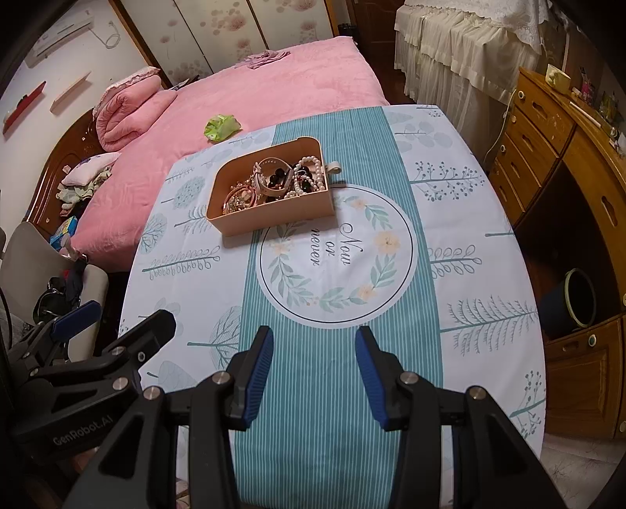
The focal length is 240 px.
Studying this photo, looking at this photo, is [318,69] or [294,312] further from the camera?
[318,69]

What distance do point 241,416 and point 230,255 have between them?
29.1 cm

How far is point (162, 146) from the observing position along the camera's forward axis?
906 millimetres

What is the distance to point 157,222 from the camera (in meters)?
0.422

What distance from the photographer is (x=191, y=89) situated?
1.376m

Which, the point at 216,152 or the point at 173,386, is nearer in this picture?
the point at 173,386

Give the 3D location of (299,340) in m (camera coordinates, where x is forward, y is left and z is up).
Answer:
(0.259, 0.016, -0.078)

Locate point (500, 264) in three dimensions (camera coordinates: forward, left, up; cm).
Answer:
(23.3, -23.3, 0.7)

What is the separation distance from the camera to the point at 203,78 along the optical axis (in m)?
1.450

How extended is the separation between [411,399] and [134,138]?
81.39 inches

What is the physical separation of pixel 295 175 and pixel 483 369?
1.176ft

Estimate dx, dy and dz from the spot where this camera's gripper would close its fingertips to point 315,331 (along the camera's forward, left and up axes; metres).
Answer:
(0.129, -0.001, -0.031)

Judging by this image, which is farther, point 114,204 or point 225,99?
point 225,99

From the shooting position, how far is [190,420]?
0.056 metres

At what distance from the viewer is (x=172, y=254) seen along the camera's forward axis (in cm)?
36.7

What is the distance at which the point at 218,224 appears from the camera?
1.041 ft

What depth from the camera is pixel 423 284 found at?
0.251 metres

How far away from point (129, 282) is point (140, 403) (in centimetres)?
43.8

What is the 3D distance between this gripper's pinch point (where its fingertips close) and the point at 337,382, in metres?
0.131

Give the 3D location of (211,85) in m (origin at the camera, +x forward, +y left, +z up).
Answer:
(1.236, 0.749, 1.347)

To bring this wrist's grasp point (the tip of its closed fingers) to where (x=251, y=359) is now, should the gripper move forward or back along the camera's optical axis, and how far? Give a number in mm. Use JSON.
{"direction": "back", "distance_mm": 36}

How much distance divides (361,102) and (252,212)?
0.625m

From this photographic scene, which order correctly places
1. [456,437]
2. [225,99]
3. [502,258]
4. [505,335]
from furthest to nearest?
[225,99] → [502,258] → [505,335] → [456,437]

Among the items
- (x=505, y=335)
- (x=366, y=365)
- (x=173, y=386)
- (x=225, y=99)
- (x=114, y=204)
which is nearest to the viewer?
(x=366, y=365)

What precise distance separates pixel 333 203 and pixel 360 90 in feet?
2.193

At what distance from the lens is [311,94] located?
727 millimetres

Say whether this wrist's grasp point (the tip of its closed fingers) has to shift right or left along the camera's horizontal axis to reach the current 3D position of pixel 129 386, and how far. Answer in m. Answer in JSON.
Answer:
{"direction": "left", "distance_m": 0.069}
